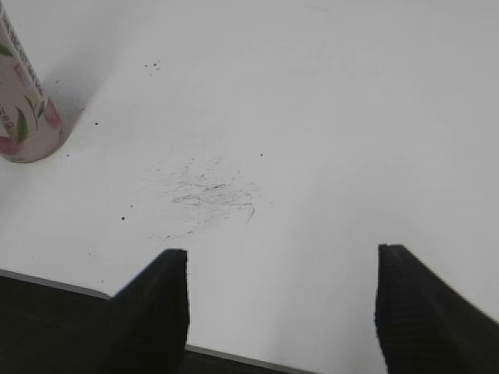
Q: left/right distance from the fingertips to the bottle seen at (27, 130)
No need to be exact.
A: 9 in left.
Q: Distance from the jaw tips to the bottle seen at (27, 130) along the approach axis? No need to be exact.
A: Roughly 11 in.
